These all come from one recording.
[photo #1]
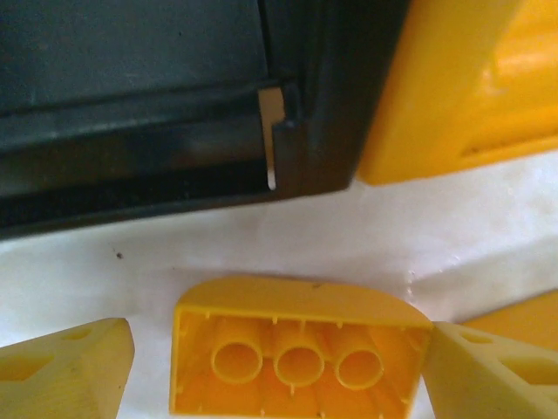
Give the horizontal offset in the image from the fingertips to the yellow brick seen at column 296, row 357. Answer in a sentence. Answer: Measured sideways from the fingers, the position of the yellow brick seen at column 296, row 357 is 5 millimeters to the right.
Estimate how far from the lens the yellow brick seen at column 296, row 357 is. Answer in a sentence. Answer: By my estimate, the yellow brick seen at column 296, row 357 is 89 millimeters from the camera.
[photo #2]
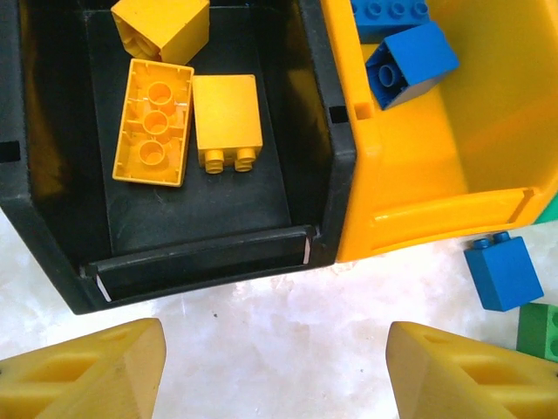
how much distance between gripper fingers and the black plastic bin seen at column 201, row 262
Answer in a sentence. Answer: The black plastic bin seen at column 201, row 262 is located 65 millimeters from the end effector's fingertips.
